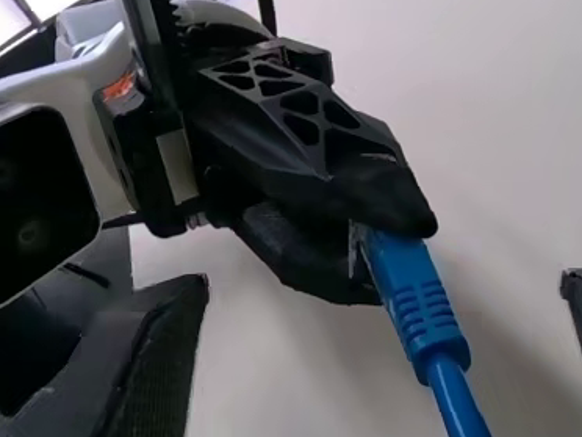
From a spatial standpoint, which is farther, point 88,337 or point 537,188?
point 537,188

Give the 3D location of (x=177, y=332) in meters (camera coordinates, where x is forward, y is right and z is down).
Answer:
(0.085, -0.015, 0.016)

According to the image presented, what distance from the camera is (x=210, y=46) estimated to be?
18.9cm

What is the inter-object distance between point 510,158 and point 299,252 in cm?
17.0

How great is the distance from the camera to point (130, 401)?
0.07m

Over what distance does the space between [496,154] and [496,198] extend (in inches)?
1.20

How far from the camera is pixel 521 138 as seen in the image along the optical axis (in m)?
0.28

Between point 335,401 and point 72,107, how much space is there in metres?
0.14

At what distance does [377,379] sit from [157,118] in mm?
124

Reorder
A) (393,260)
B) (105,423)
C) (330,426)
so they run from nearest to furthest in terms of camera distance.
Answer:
(105,423) → (393,260) → (330,426)

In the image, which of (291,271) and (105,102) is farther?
(105,102)

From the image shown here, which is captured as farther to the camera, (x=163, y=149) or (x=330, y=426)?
(x=330, y=426)

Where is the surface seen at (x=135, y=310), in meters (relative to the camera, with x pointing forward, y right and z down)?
(0.082, -0.020, 0.012)

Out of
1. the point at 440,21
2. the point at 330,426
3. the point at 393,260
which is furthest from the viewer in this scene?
the point at 440,21

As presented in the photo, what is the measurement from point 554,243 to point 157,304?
0.619 ft

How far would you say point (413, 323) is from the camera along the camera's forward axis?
10.9cm

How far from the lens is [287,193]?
13.2 cm

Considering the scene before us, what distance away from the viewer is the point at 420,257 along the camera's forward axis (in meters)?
0.12

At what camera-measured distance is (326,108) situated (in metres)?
0.14

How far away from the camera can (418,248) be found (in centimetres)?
11.7

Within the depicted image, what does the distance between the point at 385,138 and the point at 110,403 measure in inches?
3.41

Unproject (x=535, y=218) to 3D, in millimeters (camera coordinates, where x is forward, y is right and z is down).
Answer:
(243, 98, 0)

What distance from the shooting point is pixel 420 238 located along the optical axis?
118 millimetres
